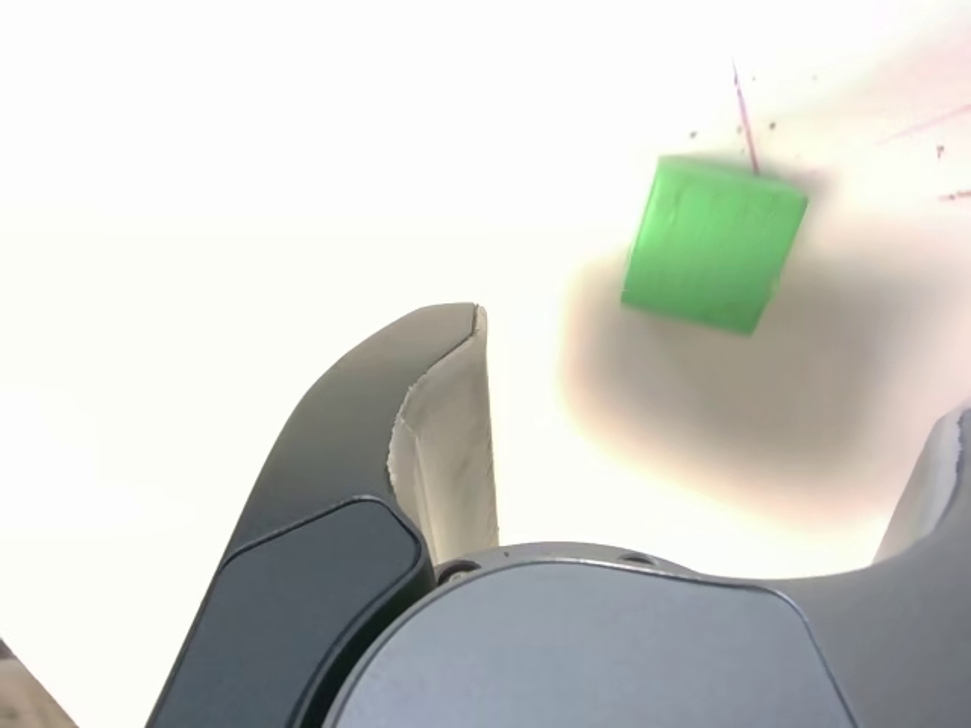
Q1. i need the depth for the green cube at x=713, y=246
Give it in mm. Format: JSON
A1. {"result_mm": 162}

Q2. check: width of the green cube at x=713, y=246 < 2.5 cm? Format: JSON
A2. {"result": false}

